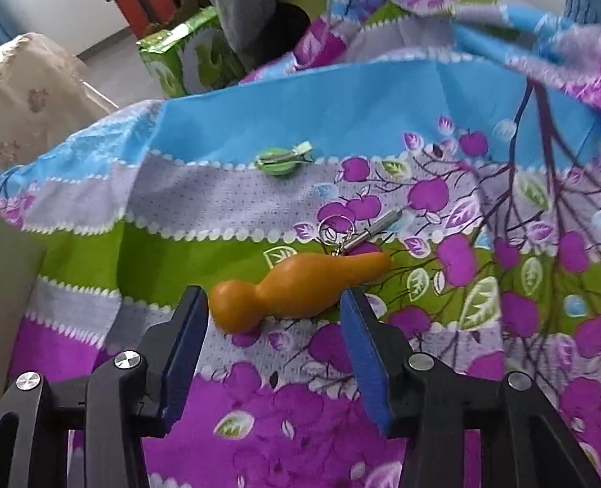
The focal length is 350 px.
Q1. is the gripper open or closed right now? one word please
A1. open

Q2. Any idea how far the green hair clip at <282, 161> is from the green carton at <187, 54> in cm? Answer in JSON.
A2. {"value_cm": 52.6}

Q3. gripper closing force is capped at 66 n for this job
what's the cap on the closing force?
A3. the closing force is capped at 66 n.

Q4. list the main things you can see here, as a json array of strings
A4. ["orange gourd-shaped object", "metal ring", "small green round item", "patterned cloth", "green box", "gripper fingers"]

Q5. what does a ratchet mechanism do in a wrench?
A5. lets it turn one way only

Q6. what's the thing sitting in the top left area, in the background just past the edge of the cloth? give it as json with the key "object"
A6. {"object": "green box"}

